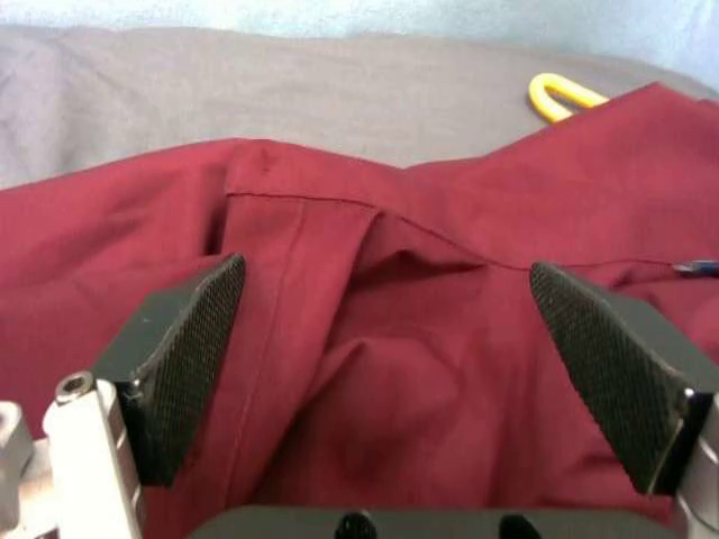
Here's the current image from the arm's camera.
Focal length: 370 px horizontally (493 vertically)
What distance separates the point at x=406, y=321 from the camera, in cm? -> 15.8 cm.
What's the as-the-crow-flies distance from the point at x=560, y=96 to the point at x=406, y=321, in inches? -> 10.6 in.
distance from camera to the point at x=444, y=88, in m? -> 0.336 m.
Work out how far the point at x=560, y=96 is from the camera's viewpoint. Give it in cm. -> 32.5 cm.
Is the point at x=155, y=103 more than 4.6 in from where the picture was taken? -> Yes.
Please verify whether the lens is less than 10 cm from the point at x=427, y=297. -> No.
